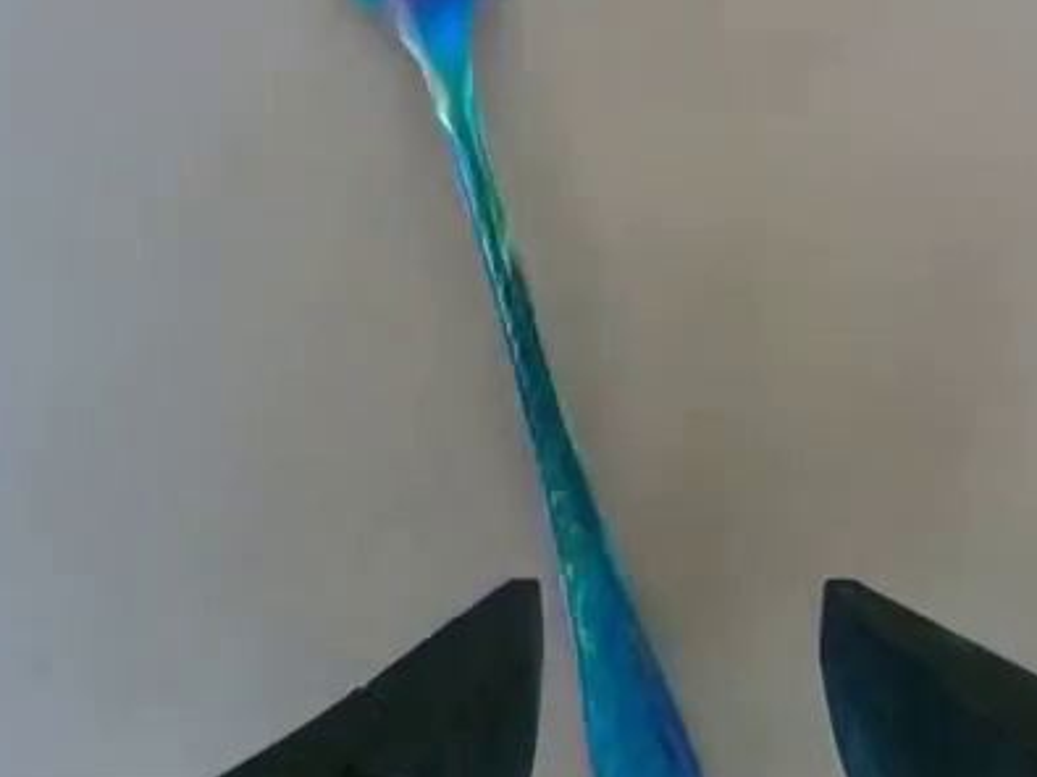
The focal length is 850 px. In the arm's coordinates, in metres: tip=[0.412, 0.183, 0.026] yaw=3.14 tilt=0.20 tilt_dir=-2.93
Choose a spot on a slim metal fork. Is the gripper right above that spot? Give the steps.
Slim metal fork: pixel (544, 460)
Going straight down, the gripper lands at: (651, 560)
Error right in the image ≈ -0.016 m
Error up in the image ≈ 0.017 m
Image right, in the arm's axes = (cos(yaw), sin(yaw)) = (cos(3.14), sin(3.14)) = (-1.000, 0.002)
Image up, in the arm's axes = (-sin(yaw), cos(yaw)) = (-0.002, -1.000)
Move = error right * image right + error up * image up = -0.016 * (-1.000, 0.002) + 0.017 * (-0.002, -1.000) = (0.016, -0.017) m
Goal = tip + move = (0.412, 0.183) + (0.016, -0.017) = (0.428, 0.166) m
Length of the move = sqrt(0.016^2 + (-0.017)^2) = 0.023 m
Lined up (within 0.02 m)? 0.023 >= 0.02, so no
